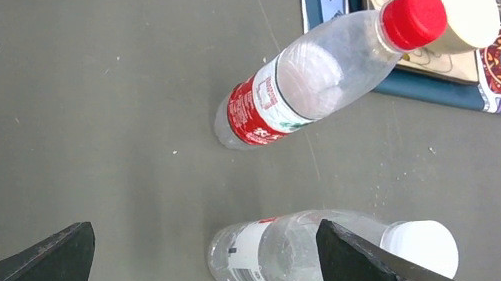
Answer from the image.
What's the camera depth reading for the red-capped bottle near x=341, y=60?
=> approximately 0.247 metres
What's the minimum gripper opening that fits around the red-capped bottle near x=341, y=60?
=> approximately 0.056 metres
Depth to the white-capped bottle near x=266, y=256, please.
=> approximately 0.275 metres
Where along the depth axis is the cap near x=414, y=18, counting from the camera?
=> approximately 0.207 metres
